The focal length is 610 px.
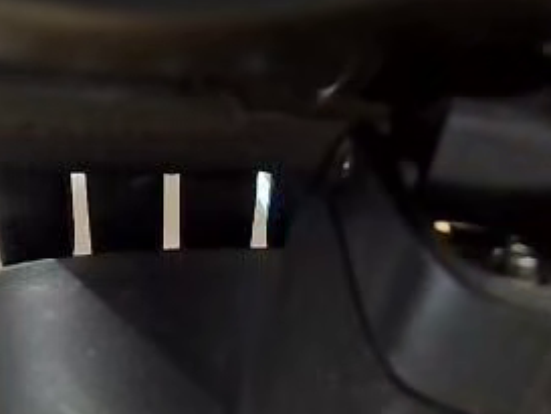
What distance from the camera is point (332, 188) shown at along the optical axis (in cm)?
6.8

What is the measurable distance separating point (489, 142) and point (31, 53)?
4.5 cm

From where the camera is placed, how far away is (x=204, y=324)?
84 mm

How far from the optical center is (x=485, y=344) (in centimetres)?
6.0

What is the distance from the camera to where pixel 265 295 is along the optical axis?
0.266 feet

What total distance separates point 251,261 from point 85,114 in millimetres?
32

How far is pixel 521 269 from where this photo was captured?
64 millimetres

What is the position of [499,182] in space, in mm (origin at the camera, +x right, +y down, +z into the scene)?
(22, -2, 66)

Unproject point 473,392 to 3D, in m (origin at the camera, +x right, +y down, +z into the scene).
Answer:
(0.019, 0.019, 0.062)

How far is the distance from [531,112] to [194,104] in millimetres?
32

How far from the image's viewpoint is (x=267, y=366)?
0.074 m

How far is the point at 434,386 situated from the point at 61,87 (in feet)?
0.158

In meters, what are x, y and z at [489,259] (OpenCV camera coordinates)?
(0.022, 0.006, 0.066)

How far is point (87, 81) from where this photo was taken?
60 millimetres

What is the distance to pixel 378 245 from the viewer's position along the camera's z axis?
0.063m

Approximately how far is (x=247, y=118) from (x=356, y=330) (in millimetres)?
25

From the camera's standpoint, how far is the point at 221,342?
0.274ft
